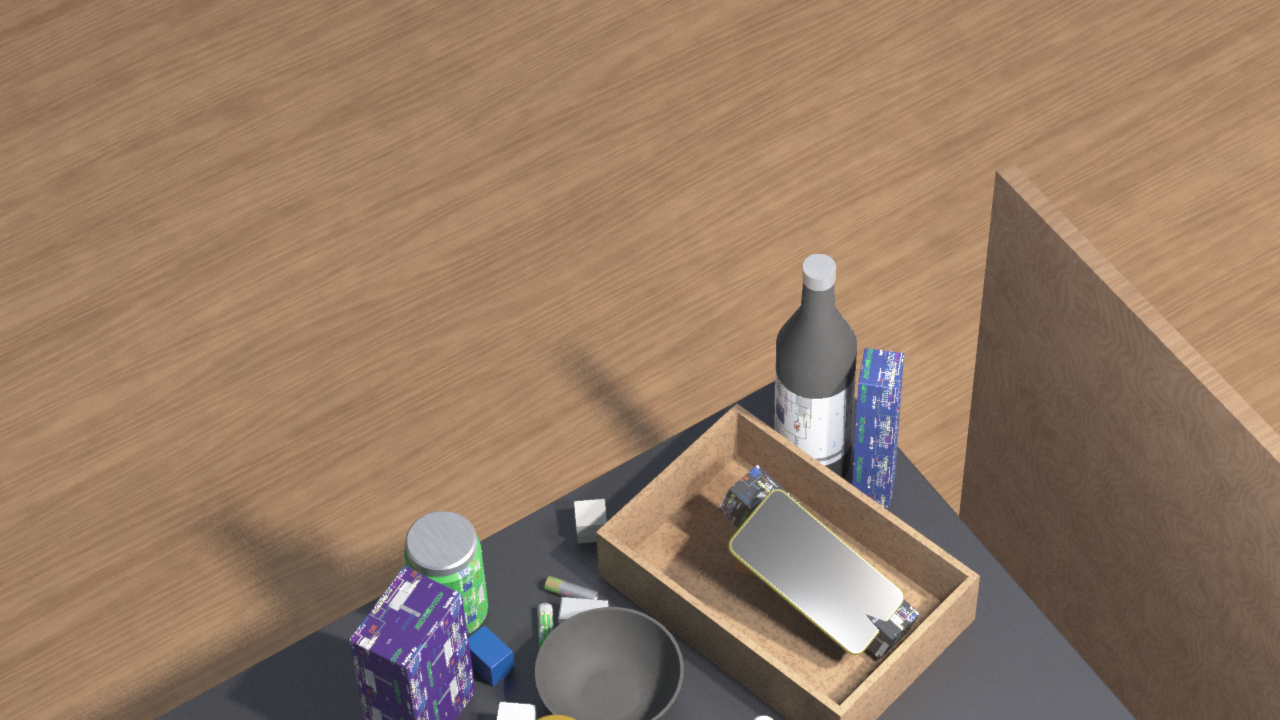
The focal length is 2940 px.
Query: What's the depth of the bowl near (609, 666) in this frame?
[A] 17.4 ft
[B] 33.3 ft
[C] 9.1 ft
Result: [C]
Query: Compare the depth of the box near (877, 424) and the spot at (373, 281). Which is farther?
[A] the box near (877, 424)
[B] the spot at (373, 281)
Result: [B]
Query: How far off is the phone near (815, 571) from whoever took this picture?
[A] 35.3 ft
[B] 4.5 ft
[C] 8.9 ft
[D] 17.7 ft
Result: [C]
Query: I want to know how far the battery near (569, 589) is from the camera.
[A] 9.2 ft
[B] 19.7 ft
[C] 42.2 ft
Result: [A]
